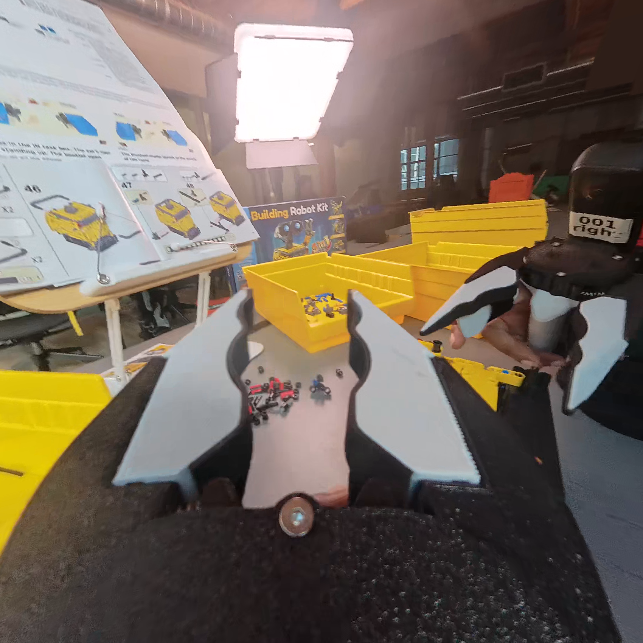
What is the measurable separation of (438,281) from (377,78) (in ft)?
15.194

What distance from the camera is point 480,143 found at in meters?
4.821

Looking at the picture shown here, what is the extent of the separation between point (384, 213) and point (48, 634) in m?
4.326

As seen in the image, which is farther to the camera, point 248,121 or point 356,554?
point 248,121

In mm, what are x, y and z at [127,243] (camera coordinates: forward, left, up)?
(329, 217, 87)

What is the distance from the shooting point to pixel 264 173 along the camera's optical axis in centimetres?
75.1

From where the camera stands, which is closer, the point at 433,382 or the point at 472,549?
the point at 472,549

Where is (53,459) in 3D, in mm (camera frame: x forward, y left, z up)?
(268, 249, -128)

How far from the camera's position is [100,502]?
55 millimetres

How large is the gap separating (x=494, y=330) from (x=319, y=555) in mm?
324

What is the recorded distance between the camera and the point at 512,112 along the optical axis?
4629mm

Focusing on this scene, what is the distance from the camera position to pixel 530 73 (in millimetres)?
4410

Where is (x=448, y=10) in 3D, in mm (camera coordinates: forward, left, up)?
(3385, -1346, 3350)

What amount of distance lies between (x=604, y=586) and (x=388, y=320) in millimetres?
206

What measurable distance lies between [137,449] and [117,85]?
547 millimetres

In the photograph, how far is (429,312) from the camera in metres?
0.529

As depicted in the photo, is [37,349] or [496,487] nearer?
[496,487]

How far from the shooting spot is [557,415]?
304 millimetres

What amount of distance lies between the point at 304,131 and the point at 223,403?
0.832 meters

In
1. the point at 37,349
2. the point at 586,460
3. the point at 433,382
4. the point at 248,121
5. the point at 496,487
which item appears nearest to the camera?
the point at 496,487

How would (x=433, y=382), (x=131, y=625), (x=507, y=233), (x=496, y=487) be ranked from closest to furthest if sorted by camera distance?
(x=131, y=625), (x=496, y=487), (x=433, y=382), (x=507, y=233)

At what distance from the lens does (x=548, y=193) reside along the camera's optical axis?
3.683 m

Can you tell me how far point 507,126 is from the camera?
4.683 metres
